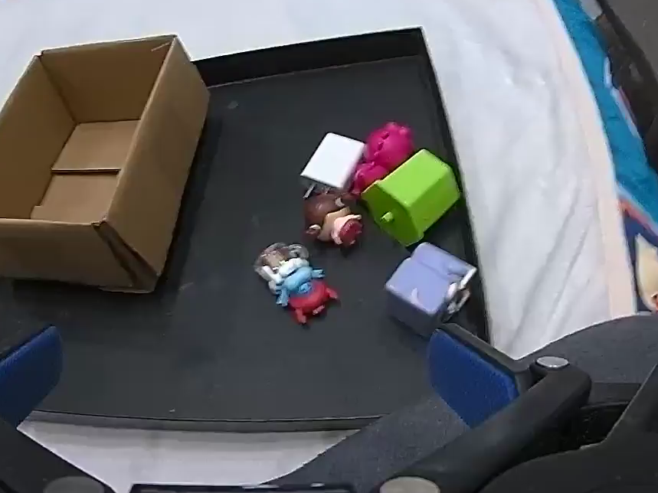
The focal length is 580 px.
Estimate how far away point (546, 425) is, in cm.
6.9
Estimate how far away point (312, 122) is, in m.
0.491
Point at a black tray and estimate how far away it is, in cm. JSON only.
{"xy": [203, 353], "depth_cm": 38.6}
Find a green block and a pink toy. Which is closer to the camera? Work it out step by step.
Green block: pixel (411, 197), depth ≈ 36.6 cm
Pink toy: pixel (390, 145), depth ≈ 41.1 cm
Compare the depths: 36.6 < 41.1
Answer: green block
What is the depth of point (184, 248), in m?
0.444
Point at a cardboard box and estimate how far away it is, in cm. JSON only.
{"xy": [71, 190], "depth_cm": 50.4}
